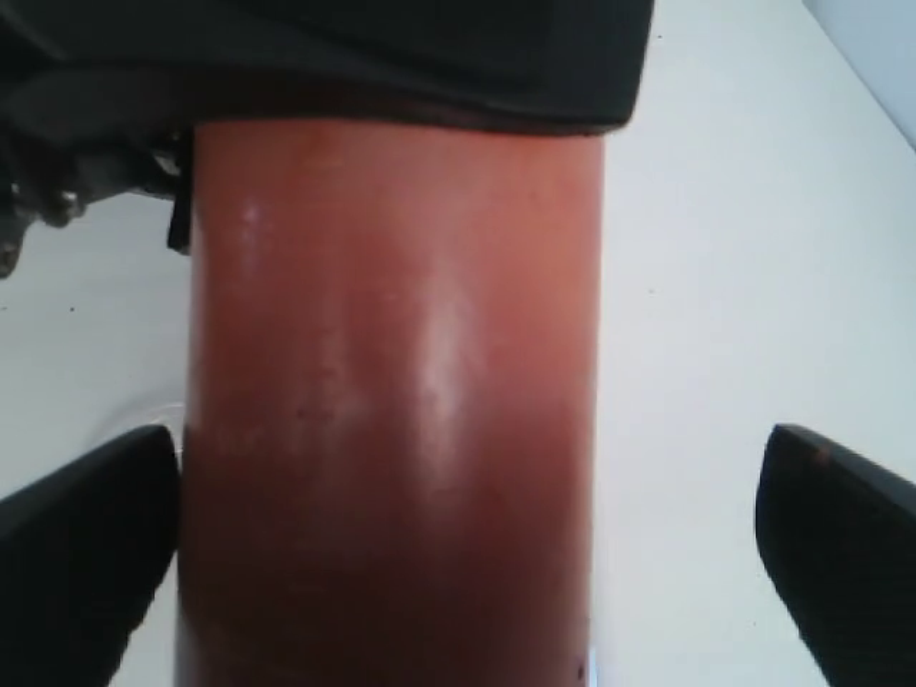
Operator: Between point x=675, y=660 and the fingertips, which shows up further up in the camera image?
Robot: the fingertips
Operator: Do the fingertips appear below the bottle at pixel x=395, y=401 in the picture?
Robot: yes
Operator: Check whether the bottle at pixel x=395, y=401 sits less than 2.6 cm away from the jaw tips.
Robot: no
